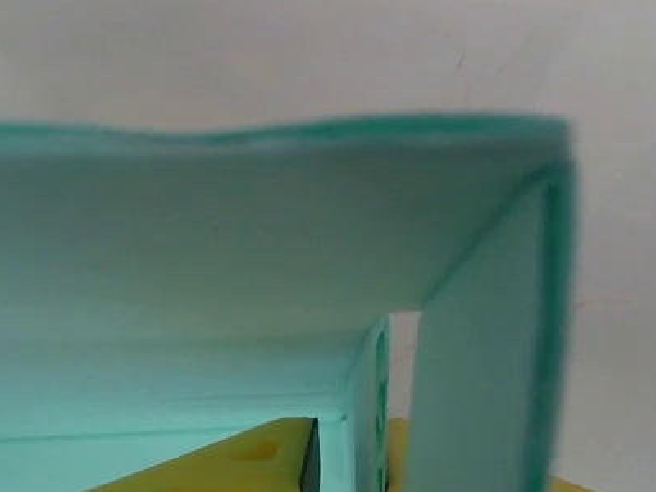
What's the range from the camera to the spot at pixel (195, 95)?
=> That's 23.5 centimeters.
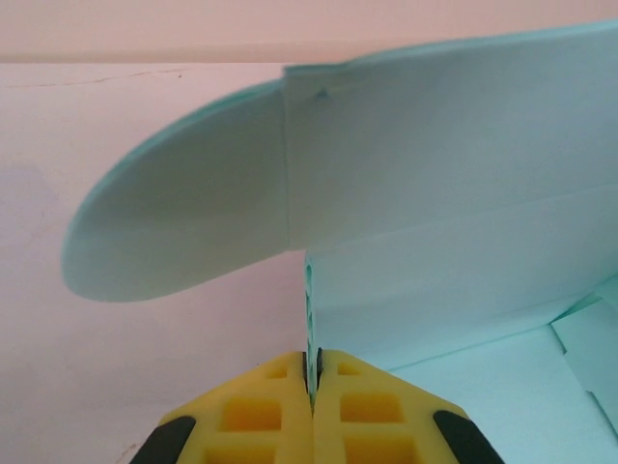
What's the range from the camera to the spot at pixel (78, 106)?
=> That's 29.0 centimeters.
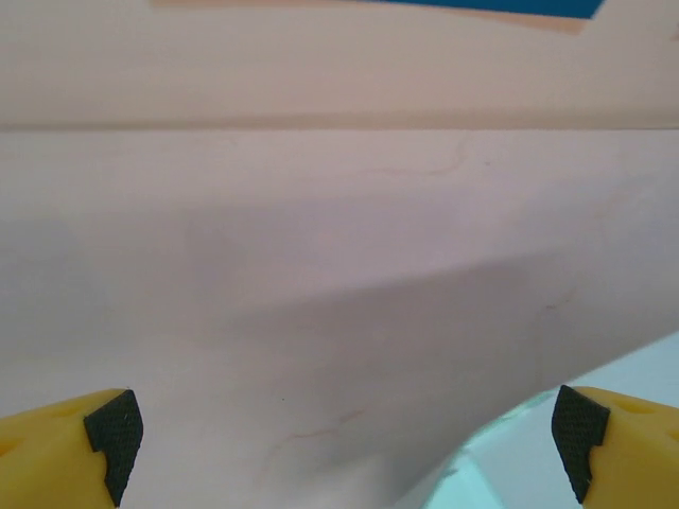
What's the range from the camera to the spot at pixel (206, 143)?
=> That's 39.7 centimeters.
